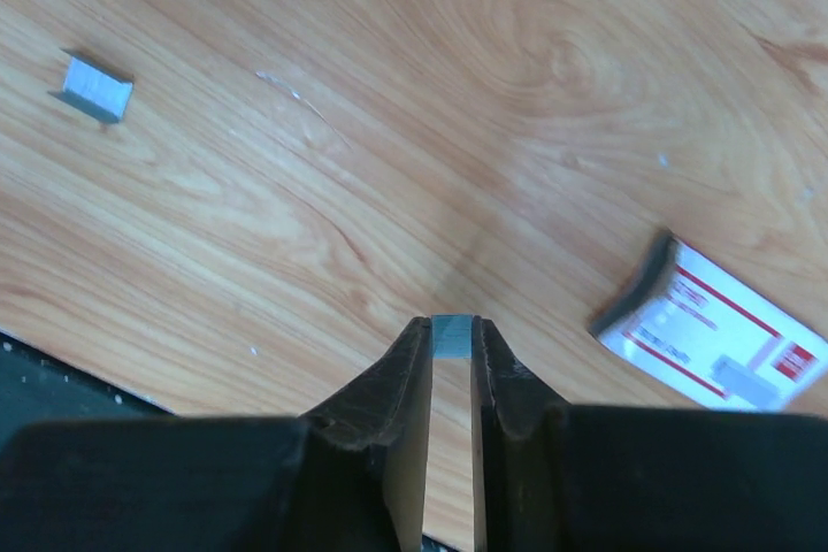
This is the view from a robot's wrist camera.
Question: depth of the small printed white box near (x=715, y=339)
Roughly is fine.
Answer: Approx. 15 cm

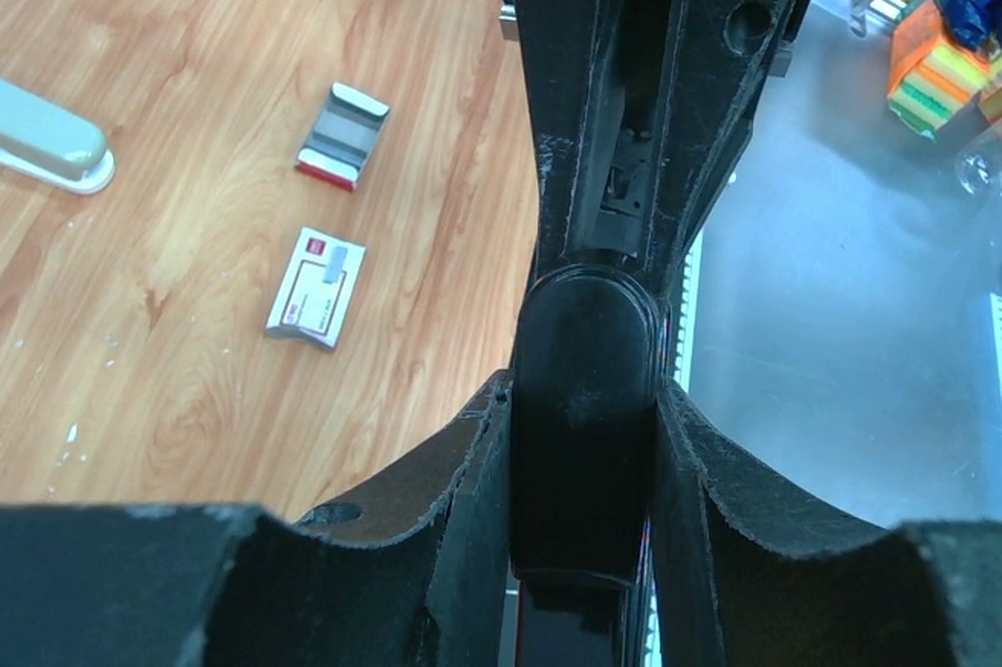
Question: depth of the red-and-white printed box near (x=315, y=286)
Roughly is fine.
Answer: Approx. 39 cm

